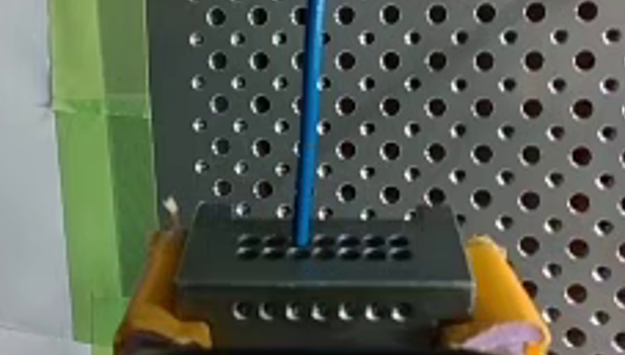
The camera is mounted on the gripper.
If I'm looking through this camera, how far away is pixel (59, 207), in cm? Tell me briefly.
Along the camera's viewing axis, pixel (59, 207) is 41.7cm out.
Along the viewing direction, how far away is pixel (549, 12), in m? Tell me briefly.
Looking through the camera, pixel (549, 12) is about 0.339m away.
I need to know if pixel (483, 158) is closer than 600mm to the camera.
yes
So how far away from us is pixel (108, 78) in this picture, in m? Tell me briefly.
Pixel (108, 78) sits 0.395m from the camera.
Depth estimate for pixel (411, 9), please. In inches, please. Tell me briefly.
The camera is separated from pixel (411, 9) by 13.9in.
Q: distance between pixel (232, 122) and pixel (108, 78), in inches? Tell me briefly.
The distance separating pixel (232, 122) and pixel (108, 78) is roughly 2.6in.
